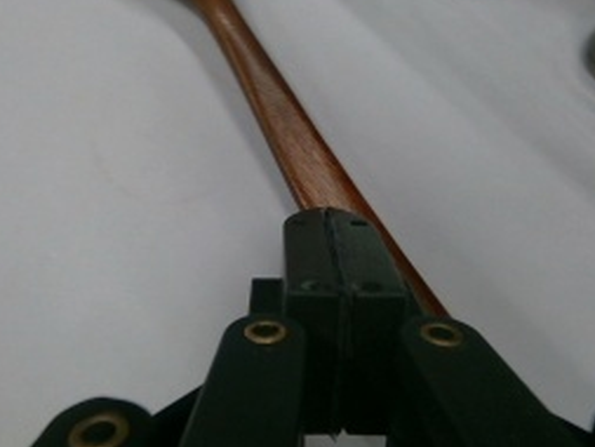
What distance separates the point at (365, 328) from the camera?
73 millimetres, roughly.
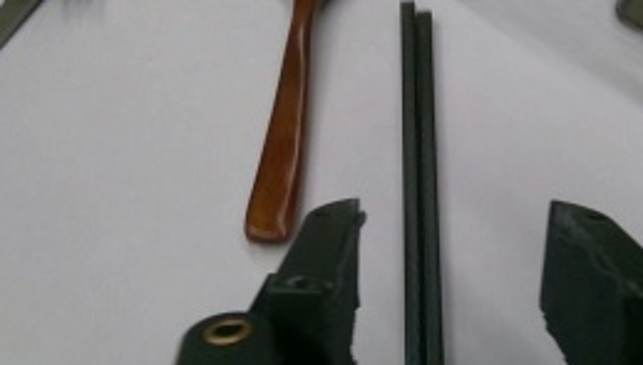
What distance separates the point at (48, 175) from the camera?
208 millimetres, roughly.
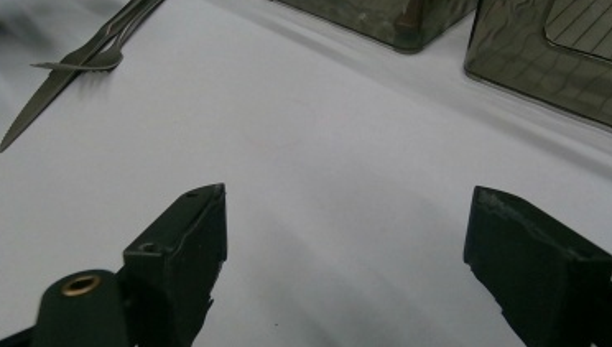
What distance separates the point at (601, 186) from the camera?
144 millimetres, roughly.
